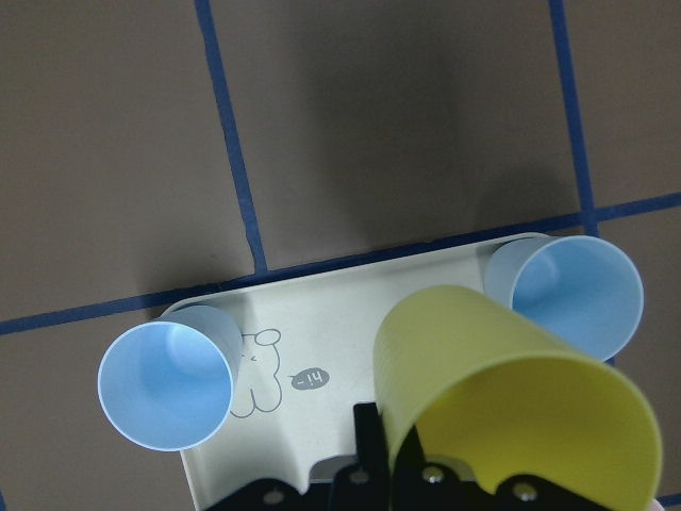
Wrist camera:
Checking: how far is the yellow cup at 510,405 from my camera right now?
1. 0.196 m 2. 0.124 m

1.

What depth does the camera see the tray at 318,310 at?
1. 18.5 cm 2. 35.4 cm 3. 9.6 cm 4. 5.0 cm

2.

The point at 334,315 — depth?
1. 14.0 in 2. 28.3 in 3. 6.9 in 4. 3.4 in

1.

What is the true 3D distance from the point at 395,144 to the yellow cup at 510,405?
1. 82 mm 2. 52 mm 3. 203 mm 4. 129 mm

3.

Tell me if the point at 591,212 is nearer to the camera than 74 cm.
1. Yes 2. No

1.

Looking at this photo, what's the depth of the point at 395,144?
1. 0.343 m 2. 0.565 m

1.

